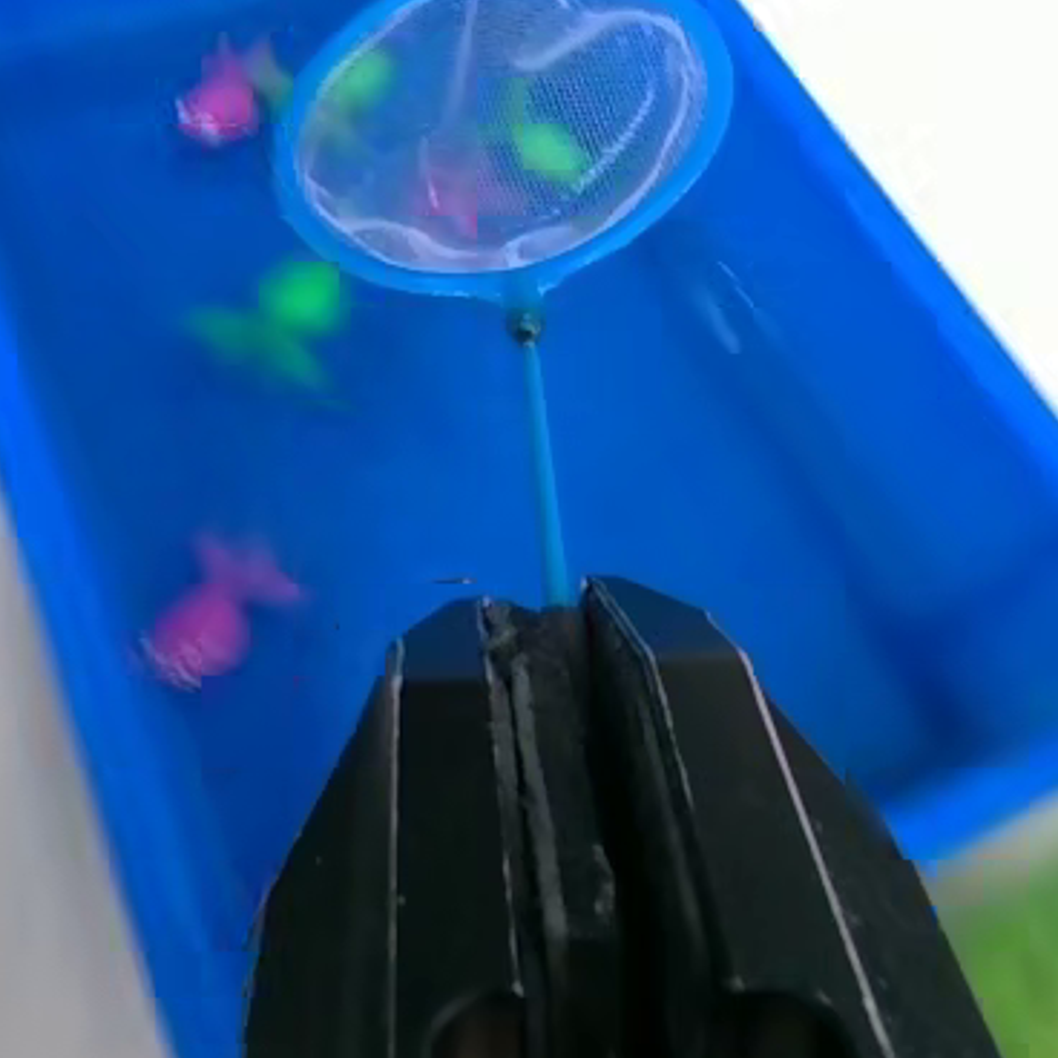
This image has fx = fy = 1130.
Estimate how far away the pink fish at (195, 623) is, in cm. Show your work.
True size: about 3.4 cm
Opposite edges: (153, 668), (266, 550)
Size in the image = sqrt((266 - 153)^2 + (668 - 550)^2) = 163 px
Distance = focal length * true size / size in the image = 1130 * 3.4 / 163 = 23.6 cm
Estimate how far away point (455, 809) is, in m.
0.063
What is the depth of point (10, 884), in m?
0.219
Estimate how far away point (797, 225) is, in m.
0.251
